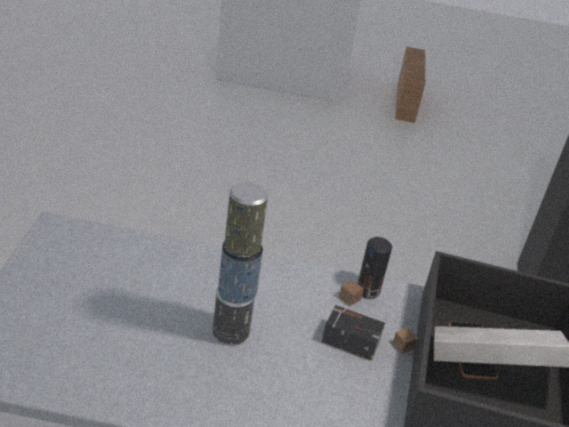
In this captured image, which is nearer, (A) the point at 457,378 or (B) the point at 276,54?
(A) the point at 457,378

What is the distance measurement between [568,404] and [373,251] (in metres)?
0.466

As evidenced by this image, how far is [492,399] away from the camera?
4.782 ft

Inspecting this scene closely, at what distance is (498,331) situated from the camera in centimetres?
150.7

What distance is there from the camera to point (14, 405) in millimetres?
1315

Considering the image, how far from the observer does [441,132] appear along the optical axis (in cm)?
409.3

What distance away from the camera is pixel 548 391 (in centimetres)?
149.3

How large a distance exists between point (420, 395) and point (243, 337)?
0.367 meters

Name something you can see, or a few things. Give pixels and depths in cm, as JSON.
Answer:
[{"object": "box", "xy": [353, 332], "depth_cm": 148.7}]

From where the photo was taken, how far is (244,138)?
12.428 ft

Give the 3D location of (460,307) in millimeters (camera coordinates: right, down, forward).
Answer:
(379, 203, 1660)

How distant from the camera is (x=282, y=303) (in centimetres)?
160.1

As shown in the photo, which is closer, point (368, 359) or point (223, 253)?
point (223, 253)

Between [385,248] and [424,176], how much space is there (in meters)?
2.205

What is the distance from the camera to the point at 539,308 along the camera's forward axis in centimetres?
162.4

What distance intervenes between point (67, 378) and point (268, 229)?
1891 millimetres

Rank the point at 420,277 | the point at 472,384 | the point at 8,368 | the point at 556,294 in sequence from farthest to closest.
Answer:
1. the point at 420,277
2. the point at 556,294
3. the point at 472,384
4. the point at 8,368

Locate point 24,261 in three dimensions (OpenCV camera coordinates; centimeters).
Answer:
(-54.3, 9.9, 160.5)
